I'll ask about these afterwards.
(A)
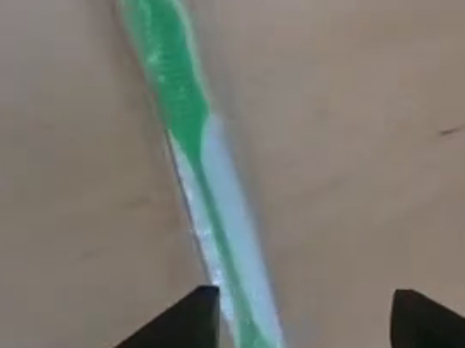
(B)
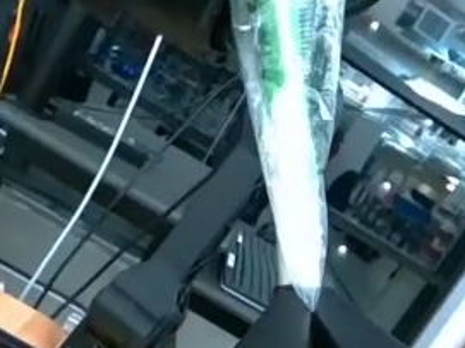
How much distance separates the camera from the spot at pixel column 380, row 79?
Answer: 361.1 centimetres
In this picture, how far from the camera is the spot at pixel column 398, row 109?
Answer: 360.7 centimetres
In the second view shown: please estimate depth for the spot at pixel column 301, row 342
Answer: 7.8 centimetres
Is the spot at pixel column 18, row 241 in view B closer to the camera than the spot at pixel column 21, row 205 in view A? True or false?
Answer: false
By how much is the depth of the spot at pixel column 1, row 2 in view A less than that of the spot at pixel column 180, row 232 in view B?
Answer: 42.8 centimetres
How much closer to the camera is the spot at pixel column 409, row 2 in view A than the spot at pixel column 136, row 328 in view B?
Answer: 35.5 centimetres
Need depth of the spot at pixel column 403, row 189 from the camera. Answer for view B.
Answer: 360.8 centimetres
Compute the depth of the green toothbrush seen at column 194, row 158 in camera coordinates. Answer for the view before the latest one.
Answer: 12.9 centimetres
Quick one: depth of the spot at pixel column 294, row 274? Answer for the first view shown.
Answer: 14.6 centimetres
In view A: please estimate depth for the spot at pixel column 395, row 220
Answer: 15.5 centimetres
